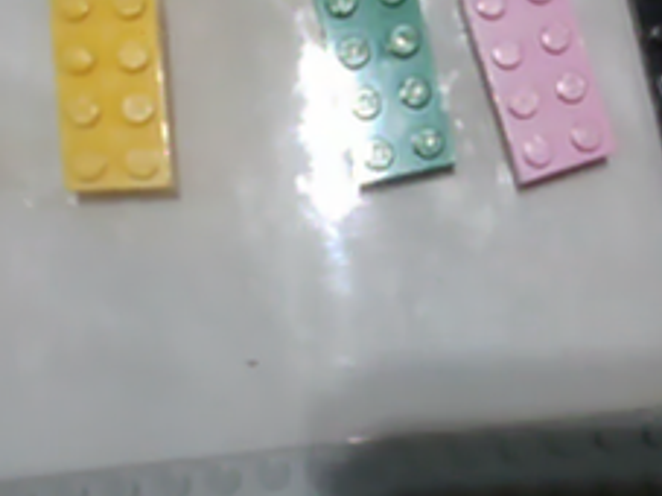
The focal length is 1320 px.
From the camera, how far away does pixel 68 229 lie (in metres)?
0.22

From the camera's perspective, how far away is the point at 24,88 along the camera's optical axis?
0.22 m

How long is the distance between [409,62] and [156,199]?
0.152 ft

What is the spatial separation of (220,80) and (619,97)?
6.5 centimetres

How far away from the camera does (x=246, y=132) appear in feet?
0.71

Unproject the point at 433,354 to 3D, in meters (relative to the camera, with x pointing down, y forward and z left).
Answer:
(0.017, 0.216, -0.017)

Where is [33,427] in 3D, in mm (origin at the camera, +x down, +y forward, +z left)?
(29, 217, 47)

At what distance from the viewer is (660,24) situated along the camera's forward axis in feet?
0.70

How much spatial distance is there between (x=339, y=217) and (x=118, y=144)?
1.42 inches

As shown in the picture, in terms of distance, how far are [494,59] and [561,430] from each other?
61 millimetres

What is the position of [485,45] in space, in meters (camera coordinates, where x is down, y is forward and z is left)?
(-0.032, 0.211, -0.024)

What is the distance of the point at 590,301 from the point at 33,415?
9.2cm

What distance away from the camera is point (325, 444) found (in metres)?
0.21

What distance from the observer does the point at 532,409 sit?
0.21m

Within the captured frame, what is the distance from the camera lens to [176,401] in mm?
216

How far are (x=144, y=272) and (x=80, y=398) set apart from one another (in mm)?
23

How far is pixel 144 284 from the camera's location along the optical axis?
21.7 cm

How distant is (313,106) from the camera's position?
0.715 feet
